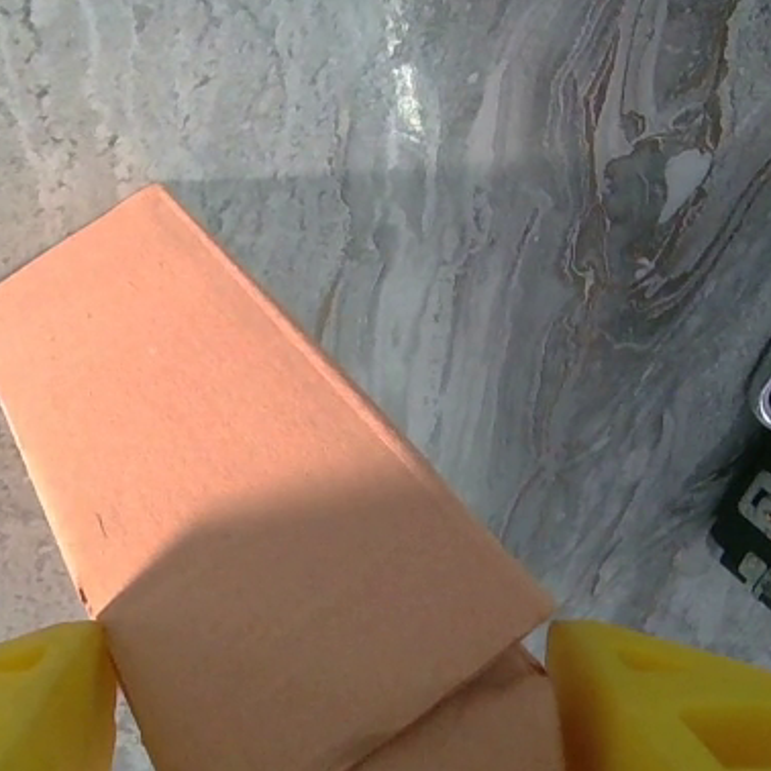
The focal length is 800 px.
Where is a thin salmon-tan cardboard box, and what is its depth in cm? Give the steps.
Location: (315, 619)
Edge pixels: (107, 626), (441, 480)
Size in pixels = √((441 - 107)² + (626 - 480)²) = 365 px
Actual size ≈ 4.2 cm
Depth = focal length × actual size / size in pixels = 800 × 4.2 / 365 = 9.2 cm
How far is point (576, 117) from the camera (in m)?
0.18
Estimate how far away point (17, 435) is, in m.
0.11
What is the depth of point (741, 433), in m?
0.35
